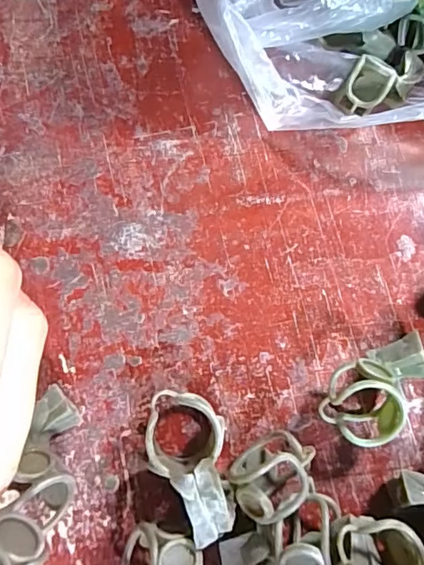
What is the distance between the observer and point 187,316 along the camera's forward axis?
0.153 metres

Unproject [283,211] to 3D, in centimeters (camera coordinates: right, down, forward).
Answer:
(2.4, -2.4, 16.0)

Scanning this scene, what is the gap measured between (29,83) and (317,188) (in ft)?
0.351

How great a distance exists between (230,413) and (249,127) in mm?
94

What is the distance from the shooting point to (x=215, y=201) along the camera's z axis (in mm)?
161

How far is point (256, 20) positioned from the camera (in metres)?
0.150

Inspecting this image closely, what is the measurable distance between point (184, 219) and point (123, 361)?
0.048m

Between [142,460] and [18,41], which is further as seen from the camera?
[18,41]

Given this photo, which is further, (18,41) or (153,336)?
(18,41)

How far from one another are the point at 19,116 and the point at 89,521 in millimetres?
127

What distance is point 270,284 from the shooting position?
15.5 cm

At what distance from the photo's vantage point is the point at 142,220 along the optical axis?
0.159 m

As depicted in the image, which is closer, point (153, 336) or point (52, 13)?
point (153, 336)

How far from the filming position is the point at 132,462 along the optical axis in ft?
0.473

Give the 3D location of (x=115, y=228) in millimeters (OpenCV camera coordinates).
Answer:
(-31, -18, 159)

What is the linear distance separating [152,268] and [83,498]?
0.066 metres

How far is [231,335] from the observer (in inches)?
5.96

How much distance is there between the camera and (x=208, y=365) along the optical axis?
150 millimetres

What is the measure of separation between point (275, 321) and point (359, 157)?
0.211 feet

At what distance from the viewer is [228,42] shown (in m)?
0.146

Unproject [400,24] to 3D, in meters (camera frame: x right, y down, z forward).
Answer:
(0.066, -0.090, 0.159)
